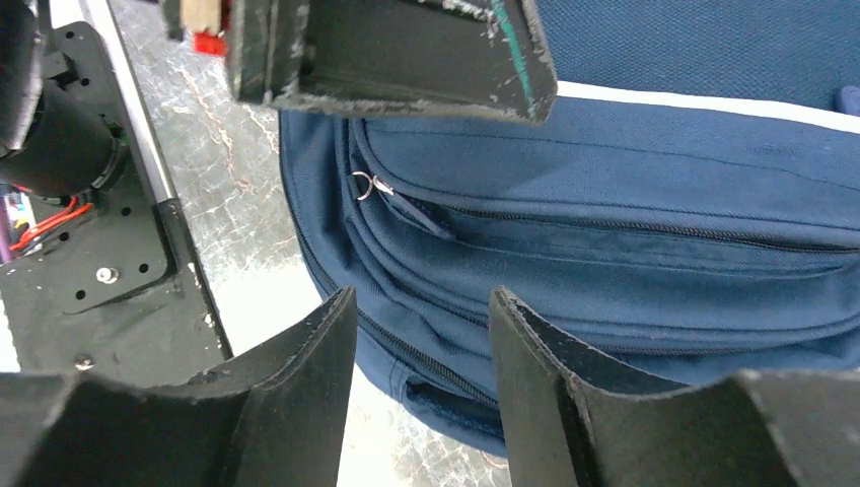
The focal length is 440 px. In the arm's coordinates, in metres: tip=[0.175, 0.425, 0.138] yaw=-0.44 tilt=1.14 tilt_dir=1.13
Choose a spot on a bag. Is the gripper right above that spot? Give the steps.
Bag: pixel (658, 213)
Spot straight below the gripper: (423, 305)
Gap right in the image ~ 0.087 m
Gap up in the image ~ 0.030 m
Image right, in the arm's axes = (cos(yaw), sin(yaw)) = (cos(-0.44), sin(-0.44)) = (0.905, -0.426)
Image up, in the arm's axes = (-sin(yaw), cos(yaw)) = (0.426, 0.905)
Move = gap right * image right + gap up * image up = 0.087 * (0.905, -0.426) + 0.030 * (0.426, 0.905) = (0.092, -0.010) m
New position = tip + move = (0.175, 0.425) + (0.092, -0.010) = (0.267, 0.415) m
Length of the move = sqrt(0.092**2 + (-0.010)**2) = 0.093 m
Lined up (within 0.02 m)? 0.093 >= 0.02, so no
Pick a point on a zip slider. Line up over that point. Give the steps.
Zip slider: pixel (404, 207)
Spot straight below the gripper: (423, 305)
Gap right in the image ~ -0.007 m
Gap up in the image ~ 0.036 m
Image right, in the arm's axes = (cos(yaw), sin(yaw)) = (cos(-0.44), sin(-0.44)) = (0.905, -0.426)
Image up, in the arm's axes = (-sin(yaw), cos(yaw)) = (0.426, 0.905)
Move = gap right * image right + gap up * image up = -0.007 * (0.905, -0.426) + 0.036 * (0.426, 0.905) = (0.009, 0.036) m
New position = tip + move = (0.175, 0.425) + (0.009, 0.036) = (0.184, 0.461) m
Length of the move = sqrt(0.009**2 + 0.036**2) = 0.037 m
Already lined up (within 0.02 m)? 0.037 >= 0.02, so no
